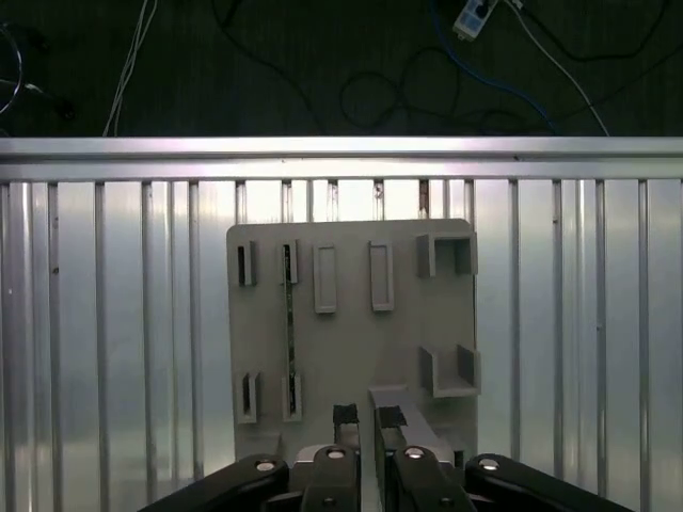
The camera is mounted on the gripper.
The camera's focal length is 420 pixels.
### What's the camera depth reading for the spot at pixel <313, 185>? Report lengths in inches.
14.3 in

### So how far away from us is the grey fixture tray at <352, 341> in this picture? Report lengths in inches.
14.1 in

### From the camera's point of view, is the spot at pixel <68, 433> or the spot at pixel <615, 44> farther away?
The spot at pixel <615, 44>

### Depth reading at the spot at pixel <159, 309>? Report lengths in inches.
14.1 in

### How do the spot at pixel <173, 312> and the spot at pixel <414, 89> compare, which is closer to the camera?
The spot at pixel <173, 312>

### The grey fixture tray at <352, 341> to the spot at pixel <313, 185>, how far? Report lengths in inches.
5.4 in

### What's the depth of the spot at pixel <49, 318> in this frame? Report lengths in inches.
14.0 in

